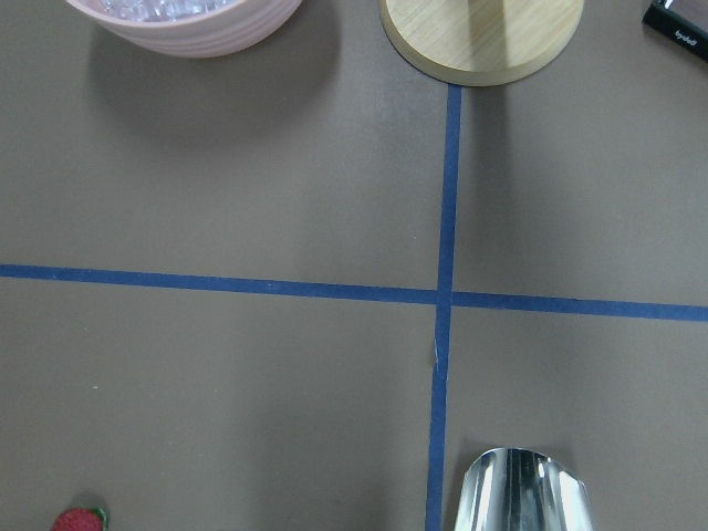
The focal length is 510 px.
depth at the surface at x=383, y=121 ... 0.379 m
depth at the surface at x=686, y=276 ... 0.340 m
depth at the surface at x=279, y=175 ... 0.380 m
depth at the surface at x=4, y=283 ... 0.386 m
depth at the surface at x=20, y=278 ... 0.385 m
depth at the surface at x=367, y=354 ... 0.351 m
